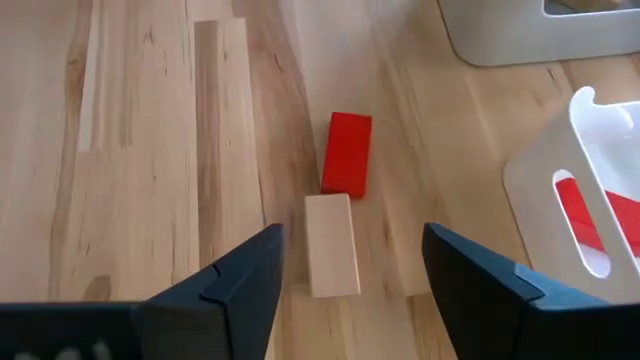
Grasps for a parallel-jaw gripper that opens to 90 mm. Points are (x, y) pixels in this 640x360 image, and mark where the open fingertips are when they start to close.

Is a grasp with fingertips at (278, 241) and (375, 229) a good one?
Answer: Yes

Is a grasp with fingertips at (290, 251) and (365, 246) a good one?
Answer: Yes

